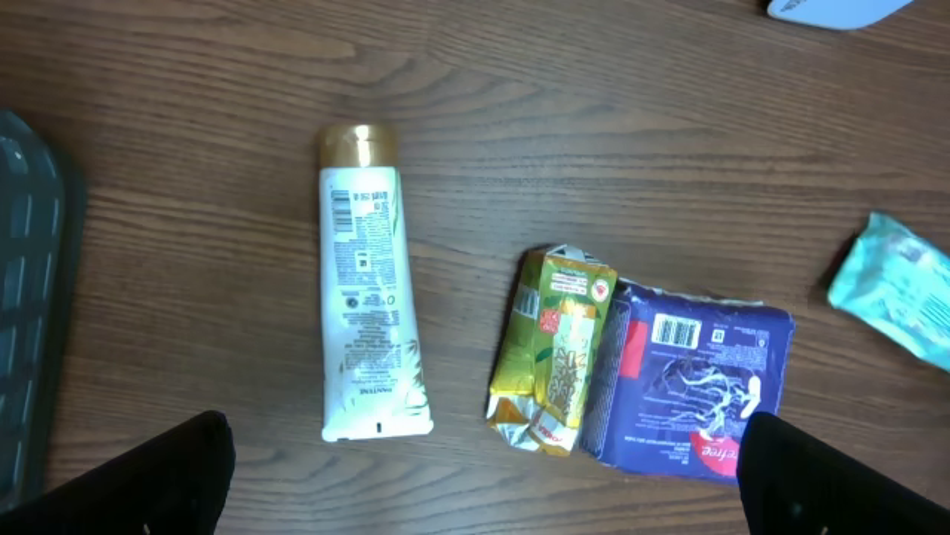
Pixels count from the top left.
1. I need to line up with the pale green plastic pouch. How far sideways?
About 0.325 m to the right, I think.
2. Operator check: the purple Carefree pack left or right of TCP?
I'd say right.
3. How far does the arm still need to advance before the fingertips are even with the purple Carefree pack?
Around 0.190 m forward.
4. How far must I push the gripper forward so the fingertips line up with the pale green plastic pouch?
0.260 m ahead.
